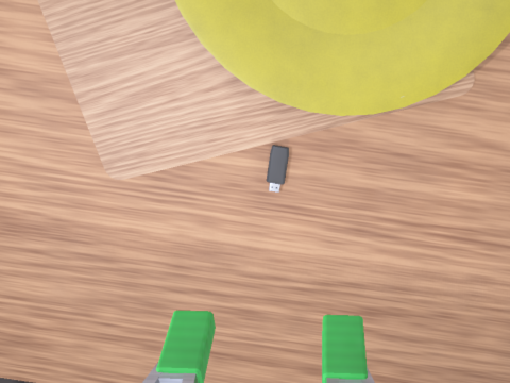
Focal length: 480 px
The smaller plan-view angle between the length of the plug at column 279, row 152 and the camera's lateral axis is 83°.
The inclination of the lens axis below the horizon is 70°.
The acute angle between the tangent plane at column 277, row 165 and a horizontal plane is 0°.
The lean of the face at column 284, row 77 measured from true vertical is 81°.
